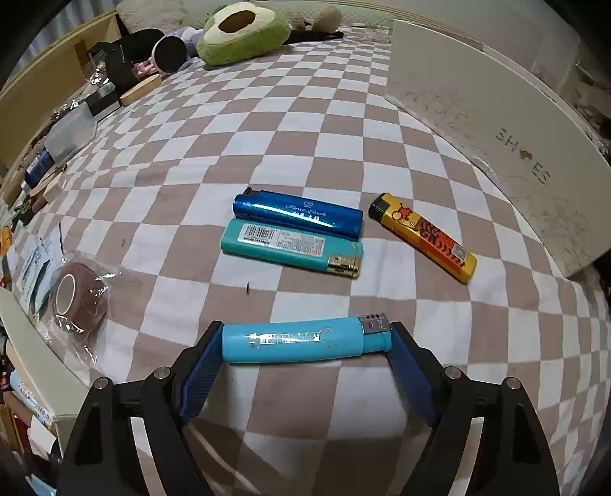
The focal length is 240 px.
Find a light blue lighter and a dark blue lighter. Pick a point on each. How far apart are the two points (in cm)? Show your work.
Light blue lighter: at (346, 336), depth ≈ 10.3 cm
Dark blue lighter: at (268, 207), depth ≈ 13.9 cm
Difference across the image ≈ 7.9 cm
Depth difference = 13.9 - 10.3 = 3.6 cm
Straight-line distance = sqrt(difference across the image^2 + depth difference^2) = sqrt(7.9^2 + 3.6^2) = 8.7 cm
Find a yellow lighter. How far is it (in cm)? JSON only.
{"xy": [387, 210], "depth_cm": 13.8}
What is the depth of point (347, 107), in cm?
21.2
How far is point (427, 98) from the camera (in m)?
0.183
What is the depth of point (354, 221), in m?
0.135
